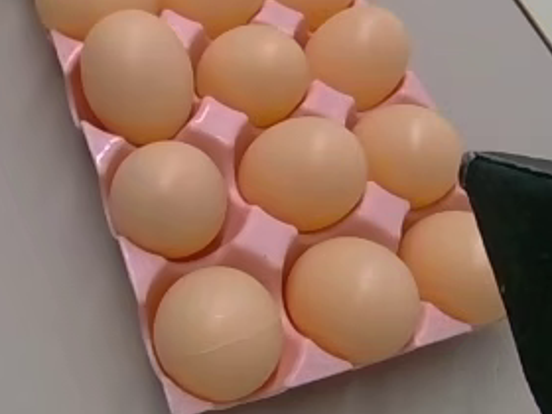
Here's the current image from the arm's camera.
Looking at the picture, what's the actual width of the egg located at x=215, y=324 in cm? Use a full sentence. The egg located at x=215, y=324 has a width of 3.9 cm.
